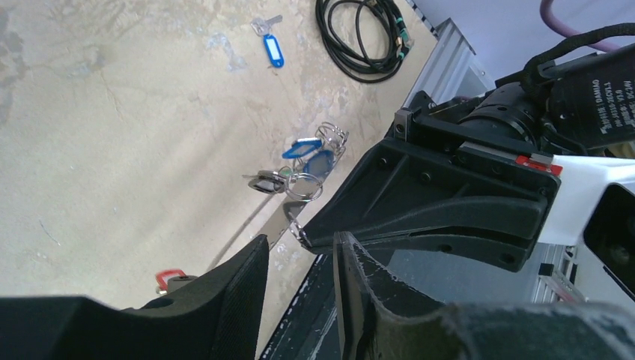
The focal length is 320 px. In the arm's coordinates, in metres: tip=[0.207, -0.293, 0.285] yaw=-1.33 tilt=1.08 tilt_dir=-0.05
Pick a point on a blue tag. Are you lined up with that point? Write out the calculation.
Blue tag: at (274, 52)
Going straight down, the gripper lands at: (203, 235)
Offset right in the image ≈ 0.078 m
Offset up in the image ≈ 0.253 m
Image right, in the arm's axes = (cos(yaw), sin(yaw)) = (cos(-1.33), sin(-1.33)) = (0.238, -0.971)
Image up, in the arm's axes = (-sin(yaw), cos(yaw)) = (0.971, 0.238)
Move = offset right × image right + offset up × image up = 0.078 × (0.238, -0.971) + 0.253 × (0.971, 0.238) = (0.264, -0.016) m
Target = tip + move = (0.207, -0.293) + (0.264, -0.016) = (0.471, -0.309) m
Distance to move = √(0.264² + (-0.016)²) = 0.264 m
Lined up (within 0.02 m)? 0.264 ≥ 0.02, so no
